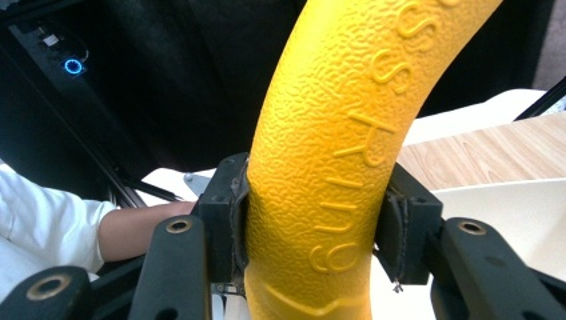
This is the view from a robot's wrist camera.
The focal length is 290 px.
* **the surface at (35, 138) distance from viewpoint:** 1.13 metres.
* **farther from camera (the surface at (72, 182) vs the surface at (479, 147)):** The surface at (72, 182).
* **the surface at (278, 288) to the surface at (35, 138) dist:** 1.43 metres.
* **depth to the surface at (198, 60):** 1.15 metres.
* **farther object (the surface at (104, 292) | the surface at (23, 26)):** The surface at (23, 26).
